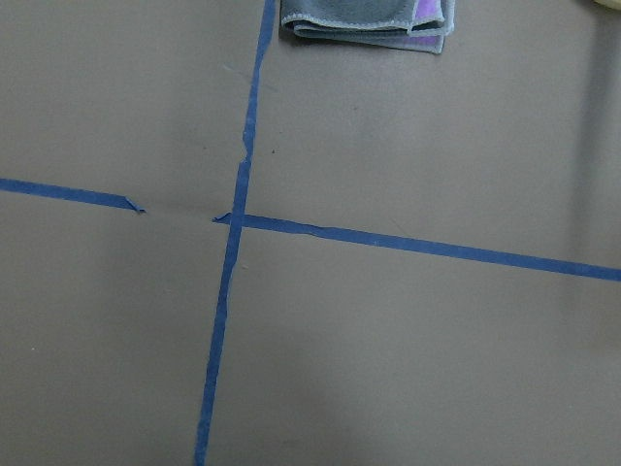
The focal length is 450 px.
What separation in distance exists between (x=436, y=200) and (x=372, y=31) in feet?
0.467

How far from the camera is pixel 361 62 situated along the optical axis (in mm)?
361

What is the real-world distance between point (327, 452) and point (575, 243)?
0.262 m

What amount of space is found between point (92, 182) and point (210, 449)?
0.233 m

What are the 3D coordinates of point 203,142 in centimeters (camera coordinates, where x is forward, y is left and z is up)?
(35.9, 8.7, 7.1)

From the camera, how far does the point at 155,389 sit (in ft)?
1.177

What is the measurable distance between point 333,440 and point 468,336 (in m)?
0.137

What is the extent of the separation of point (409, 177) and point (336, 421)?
0.205m

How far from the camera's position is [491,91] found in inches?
14.24

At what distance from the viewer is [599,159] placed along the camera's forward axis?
0.363 meters

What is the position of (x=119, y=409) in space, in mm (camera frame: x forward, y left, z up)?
(358, 153, -142)

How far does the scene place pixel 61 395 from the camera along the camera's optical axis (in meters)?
0.358

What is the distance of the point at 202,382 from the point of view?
14.14 inches

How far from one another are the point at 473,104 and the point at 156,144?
25.7 cm

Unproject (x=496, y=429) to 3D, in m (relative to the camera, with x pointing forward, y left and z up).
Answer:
(0.362, -0.149, -0.160)

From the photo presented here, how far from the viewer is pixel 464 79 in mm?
362

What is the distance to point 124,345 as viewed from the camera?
35.8cm

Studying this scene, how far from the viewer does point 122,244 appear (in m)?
0.358
